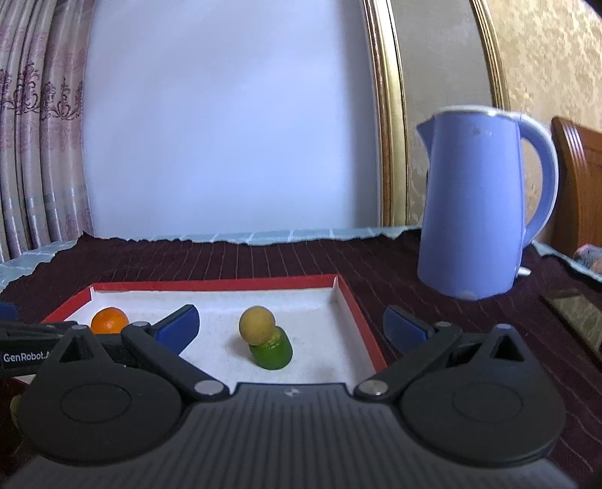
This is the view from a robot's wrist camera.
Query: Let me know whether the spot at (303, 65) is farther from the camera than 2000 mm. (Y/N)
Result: N
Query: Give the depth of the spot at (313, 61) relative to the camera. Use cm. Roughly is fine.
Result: Approximately 75 cm
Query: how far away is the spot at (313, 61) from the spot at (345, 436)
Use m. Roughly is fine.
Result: Approximately 0.92 m
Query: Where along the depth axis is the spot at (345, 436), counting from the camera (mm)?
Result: Approximately 42 mm
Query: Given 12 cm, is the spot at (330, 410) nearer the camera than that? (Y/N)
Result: Y
